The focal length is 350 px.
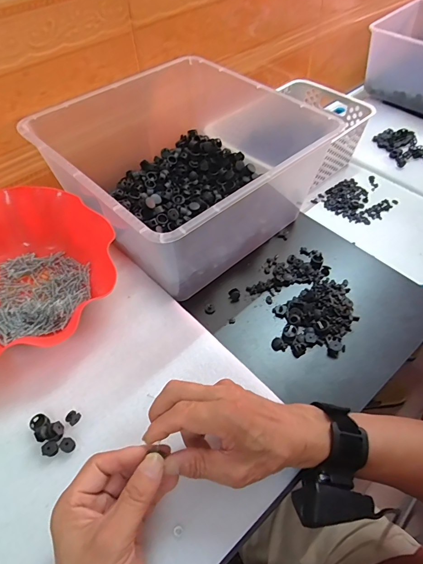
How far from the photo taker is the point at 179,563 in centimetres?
27.4

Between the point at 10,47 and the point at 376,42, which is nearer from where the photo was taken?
the point at 10,47

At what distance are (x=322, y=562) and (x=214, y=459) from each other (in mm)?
260

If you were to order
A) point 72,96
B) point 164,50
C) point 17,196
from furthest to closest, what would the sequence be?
point 164,50 > point 72,96 > point 17,196

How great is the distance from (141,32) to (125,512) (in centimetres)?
59.3

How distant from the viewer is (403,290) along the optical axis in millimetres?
463

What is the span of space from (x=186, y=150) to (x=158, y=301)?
298 millimetres

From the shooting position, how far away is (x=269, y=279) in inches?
18.62

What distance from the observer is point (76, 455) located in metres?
0.332

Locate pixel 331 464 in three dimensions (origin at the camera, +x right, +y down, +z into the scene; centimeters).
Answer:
(10.4, 15.9, 29.1)

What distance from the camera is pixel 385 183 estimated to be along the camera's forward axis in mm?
779

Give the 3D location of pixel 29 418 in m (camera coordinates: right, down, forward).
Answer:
(-0.190, 0.143, 0.359)

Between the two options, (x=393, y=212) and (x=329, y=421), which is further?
(x=393, y=212)

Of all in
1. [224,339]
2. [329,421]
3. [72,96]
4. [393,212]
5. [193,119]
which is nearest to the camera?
[329,421]

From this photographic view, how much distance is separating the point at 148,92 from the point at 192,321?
400 mm

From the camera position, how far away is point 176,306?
17.13 inches

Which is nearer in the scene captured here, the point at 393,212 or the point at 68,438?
the point at 68,438

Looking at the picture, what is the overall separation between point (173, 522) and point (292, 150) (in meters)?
0.508

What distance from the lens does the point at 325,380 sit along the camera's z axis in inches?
15.37

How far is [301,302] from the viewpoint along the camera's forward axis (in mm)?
440

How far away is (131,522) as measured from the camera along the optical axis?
9.00 inches

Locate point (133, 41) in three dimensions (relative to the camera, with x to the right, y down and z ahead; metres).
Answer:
(-0.109, -0.337, 0.534)

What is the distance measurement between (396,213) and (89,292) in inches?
24.07
